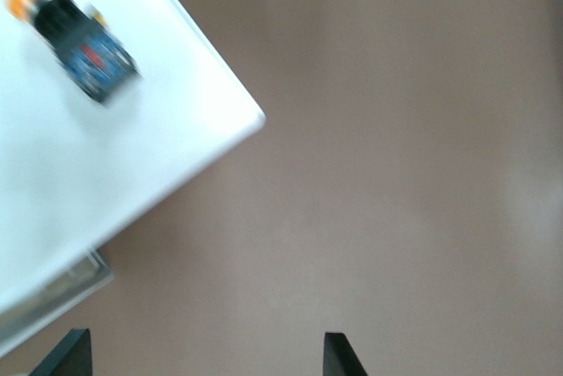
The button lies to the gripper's left.
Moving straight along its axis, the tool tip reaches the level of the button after 8.6 centimeters.
